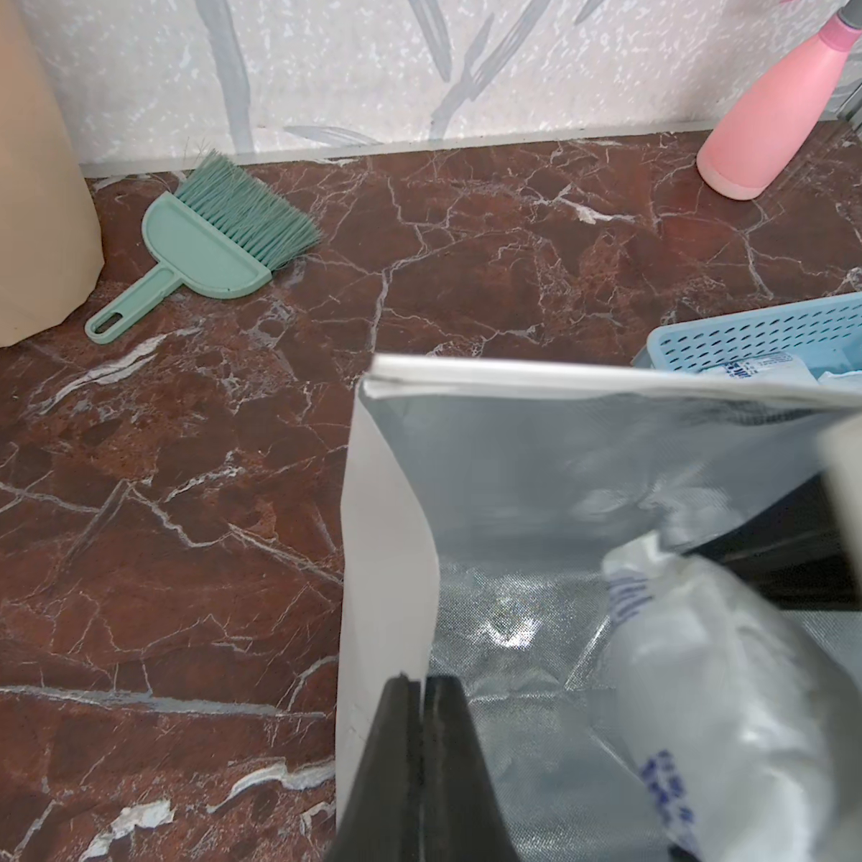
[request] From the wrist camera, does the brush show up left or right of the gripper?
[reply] left
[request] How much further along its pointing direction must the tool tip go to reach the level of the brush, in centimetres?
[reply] 38.4 centimeters
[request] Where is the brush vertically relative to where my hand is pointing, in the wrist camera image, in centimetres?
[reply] up by 4.1 centimeters
